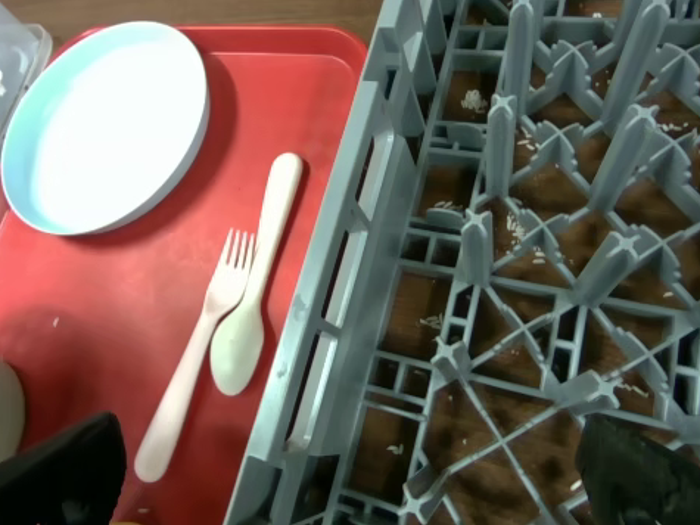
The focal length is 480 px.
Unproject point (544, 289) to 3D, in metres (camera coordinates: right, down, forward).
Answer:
(0.098, 0.014, 0.240)

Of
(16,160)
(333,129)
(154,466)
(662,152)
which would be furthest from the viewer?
(16,160)

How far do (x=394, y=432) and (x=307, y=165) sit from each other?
0.582 ft

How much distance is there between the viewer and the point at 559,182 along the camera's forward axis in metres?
0.26

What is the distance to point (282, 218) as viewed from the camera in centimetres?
30.7

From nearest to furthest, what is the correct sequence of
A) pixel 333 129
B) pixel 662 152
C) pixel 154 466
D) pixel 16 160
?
pixel 662 152 < pixel 154 466 < pixel 333 129 < pixel 16 160

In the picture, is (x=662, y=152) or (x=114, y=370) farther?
(x=114, y=370)

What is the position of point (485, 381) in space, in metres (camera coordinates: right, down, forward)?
(0.067, 0.059, 0.237)

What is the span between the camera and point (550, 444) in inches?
8.91

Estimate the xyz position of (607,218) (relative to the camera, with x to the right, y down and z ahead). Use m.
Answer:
(0.134, -0.023, 0.247)

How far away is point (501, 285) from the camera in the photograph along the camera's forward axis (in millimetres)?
249

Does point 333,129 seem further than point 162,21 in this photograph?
No

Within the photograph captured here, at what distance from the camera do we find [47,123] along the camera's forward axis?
1.304 feet

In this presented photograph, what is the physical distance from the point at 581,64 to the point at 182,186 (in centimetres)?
26.8

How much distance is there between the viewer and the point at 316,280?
18.7cm

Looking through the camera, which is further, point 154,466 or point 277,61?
point 277,61

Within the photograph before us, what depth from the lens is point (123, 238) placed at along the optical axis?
1.135 feet

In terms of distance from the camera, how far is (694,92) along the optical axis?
248 millimetres

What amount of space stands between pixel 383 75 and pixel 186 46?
214 millimetres

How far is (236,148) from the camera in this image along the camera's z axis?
0.34 meters

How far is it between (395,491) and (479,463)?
0.145ft

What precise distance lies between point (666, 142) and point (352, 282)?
0.553 feet
